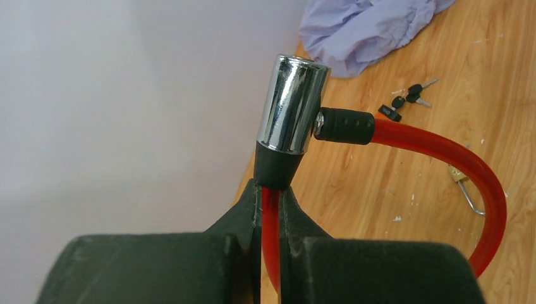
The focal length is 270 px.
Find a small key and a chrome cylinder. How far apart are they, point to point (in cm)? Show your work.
Small key: at (414, 98), depth ≈ 49.7 cm
Chrome cylinder: at (300, 76), depth ≈ 10.8 cm
Difference in the image plane ≈ 25.8 cm
Depth difference = 49.7 − 10.8 = 38.9 cm
Total distance = √(difference in the image plane² + depth difference²) = √(25.8² + 38.9²) = 46.7 cm
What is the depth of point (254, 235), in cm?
7.8
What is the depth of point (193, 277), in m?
0.03
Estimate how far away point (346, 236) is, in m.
0.49
